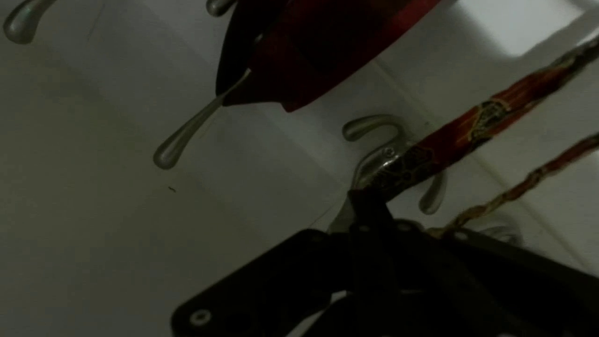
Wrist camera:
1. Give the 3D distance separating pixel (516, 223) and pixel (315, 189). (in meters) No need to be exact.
0.13
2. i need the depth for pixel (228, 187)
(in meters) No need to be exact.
0.23
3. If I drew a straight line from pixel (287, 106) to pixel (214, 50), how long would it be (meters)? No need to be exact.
0.06
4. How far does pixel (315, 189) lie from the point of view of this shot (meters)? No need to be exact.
0.22
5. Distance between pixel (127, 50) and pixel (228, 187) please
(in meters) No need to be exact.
0.10
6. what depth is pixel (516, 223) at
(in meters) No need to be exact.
0.22
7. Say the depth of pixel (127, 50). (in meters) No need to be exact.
0.21
